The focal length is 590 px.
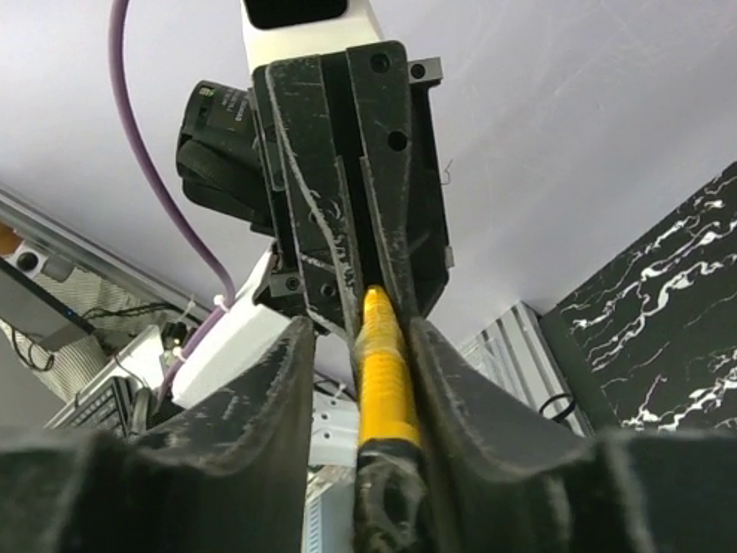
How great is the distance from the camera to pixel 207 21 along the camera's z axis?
1.994 feet

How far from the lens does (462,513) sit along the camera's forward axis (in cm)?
6.3

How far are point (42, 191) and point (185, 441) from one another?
0.75 meters

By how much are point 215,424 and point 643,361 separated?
2.172 ft

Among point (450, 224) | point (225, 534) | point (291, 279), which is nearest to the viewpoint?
point (225, 534)

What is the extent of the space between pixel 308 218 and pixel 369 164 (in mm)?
28

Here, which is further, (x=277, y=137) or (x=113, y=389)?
(x=113, y=389)

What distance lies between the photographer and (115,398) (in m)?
0.78

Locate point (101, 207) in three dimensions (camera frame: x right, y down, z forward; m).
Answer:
(-0.334, -0.086, 0.728)

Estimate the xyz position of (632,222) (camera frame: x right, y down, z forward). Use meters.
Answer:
(0.346, -0.071, 0.759)

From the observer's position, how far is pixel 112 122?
666 mm

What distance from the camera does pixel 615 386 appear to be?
662mm

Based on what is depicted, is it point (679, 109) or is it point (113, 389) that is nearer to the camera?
point (679, 109)

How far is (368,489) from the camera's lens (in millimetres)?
85

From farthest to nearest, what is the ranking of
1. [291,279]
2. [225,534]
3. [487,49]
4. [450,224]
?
[450,224] → [487,49] → [291,279] → [225,534]

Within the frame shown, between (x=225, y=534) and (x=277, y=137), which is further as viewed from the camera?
(x=277, y=137)

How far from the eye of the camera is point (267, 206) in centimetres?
32.6

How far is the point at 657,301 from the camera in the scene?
67.8 cm

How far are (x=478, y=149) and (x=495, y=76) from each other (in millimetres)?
91

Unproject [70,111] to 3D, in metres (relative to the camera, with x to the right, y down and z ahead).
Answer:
(-0.339, -0.188, 0.655)

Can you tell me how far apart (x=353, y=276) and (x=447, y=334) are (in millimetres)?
725

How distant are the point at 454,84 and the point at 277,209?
491 millimetres

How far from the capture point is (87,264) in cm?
74.5
